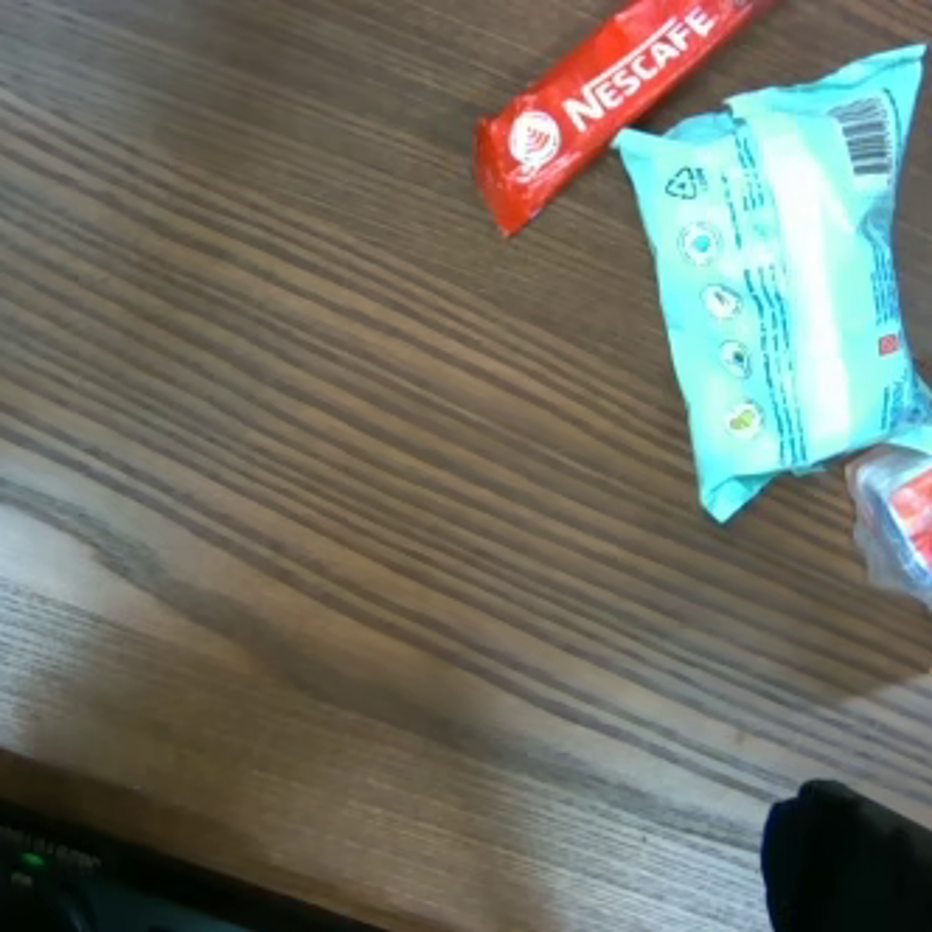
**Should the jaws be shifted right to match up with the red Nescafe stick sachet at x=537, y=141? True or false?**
True.

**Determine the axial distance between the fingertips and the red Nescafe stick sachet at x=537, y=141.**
About 21.9 centimetres.

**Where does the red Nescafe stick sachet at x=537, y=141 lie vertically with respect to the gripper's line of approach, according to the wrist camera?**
Move 5.1 centimetres up.

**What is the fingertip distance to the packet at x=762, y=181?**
22.5 centimetres away.

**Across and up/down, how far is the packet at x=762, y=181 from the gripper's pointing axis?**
The gripper should go 11.2 centimetres right and 4.3 centimetres up.

